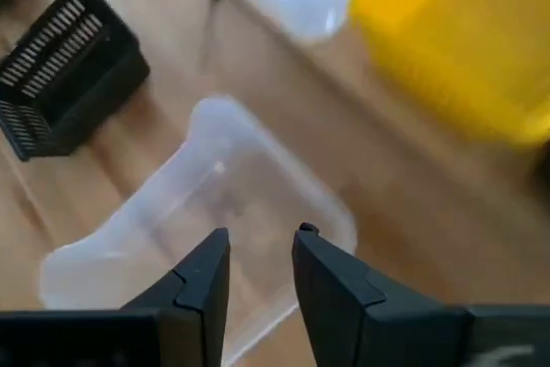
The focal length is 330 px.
Q1. would 0.3 m of forward travel leave the gripper short of the yellow basket near <461, 49>
A1. No.

Q2. is the black basket near <72, 71> more right than the gripper fingers
A2. No.

Q3. gripper has to go left to reach the yellow basket near <461, 49>?
A3. No.

Q4. From the fingertips, how far forward (along the gripper axis) is the black basket near <72, 71> (meters)?
A4. 0.288 m.

